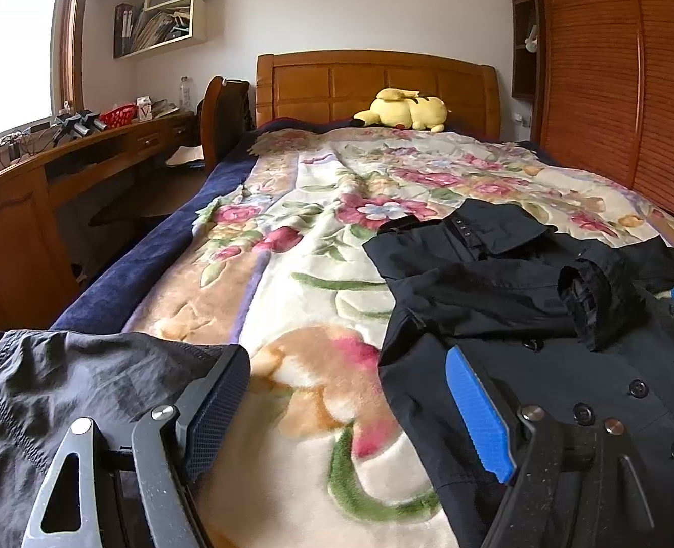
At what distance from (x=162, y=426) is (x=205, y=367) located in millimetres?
158

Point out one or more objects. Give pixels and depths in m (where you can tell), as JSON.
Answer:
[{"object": "flowered blanket", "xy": [305, 285], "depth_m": 0.381}, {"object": "wardrobe", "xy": [659, 98]}, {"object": "wooden desk", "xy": [11, 214]}, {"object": "yellow plush toy", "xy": [406, 110], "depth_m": 1.309}, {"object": "large black button-front coat", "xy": [548, 330], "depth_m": 0.272}]

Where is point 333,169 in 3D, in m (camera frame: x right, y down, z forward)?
(-0.011, -0.296, 0.860)

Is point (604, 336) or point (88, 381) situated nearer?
point (88, 381)

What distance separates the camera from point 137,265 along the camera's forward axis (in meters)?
0.41

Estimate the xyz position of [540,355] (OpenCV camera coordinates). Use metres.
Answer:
(0.199, 0.080, 0.253)

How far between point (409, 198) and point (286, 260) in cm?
35.9

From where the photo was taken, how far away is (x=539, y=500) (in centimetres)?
4.0

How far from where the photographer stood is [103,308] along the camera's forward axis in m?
0.32

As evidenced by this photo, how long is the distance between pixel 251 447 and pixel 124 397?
3.87 inches

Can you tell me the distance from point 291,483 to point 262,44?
1881 millimetres

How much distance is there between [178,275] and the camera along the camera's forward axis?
0.40m

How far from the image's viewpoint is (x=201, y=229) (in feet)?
1.70

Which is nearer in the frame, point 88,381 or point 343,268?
point 88,381

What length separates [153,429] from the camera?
6.4cm

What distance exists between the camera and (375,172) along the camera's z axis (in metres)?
0.84

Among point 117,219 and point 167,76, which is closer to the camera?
point 117,219

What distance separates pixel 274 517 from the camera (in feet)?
0.50
